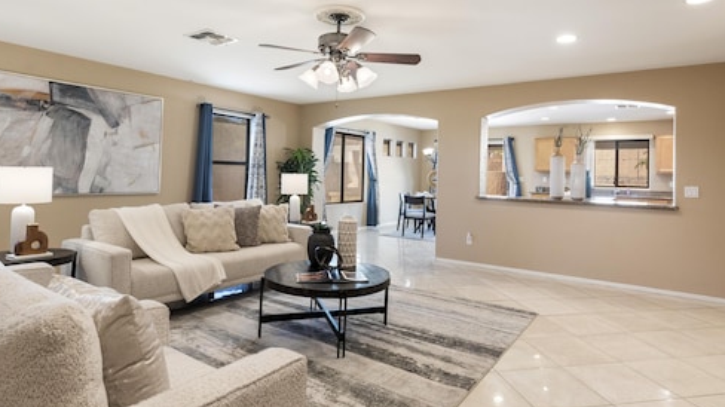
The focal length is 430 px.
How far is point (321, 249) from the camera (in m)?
3.326
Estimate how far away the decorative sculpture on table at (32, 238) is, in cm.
319.7
